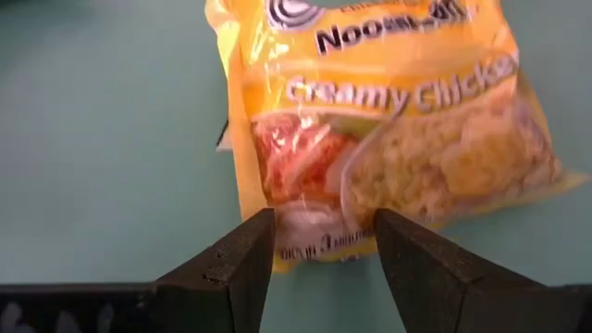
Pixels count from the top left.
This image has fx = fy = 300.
Pixel (272,280) lies at roughly 4.5 inches from the camera.
The distance from the camera to pixel (197,61) exceeds that to pixel (461,159) by 2.1 inches.
Pixel (118,171) is more remote from the camera than pixel (321,195) by 1.2 inches.
The camera's distance to pixel (574,230) comes out to 5.4 inches.
The camera's distance to pixel (129,128) comes out to 5.3 inches.
As the crow flies, pixel (197,61) to pixel (129,128) is 1.9 inches.
Taking depth into account, pixel (272,280) and pixel (321,195) are 1.7 inches apart.
The 3D distance between pixel (461,159) and pixel (118,171) comes to 5.2 inches.
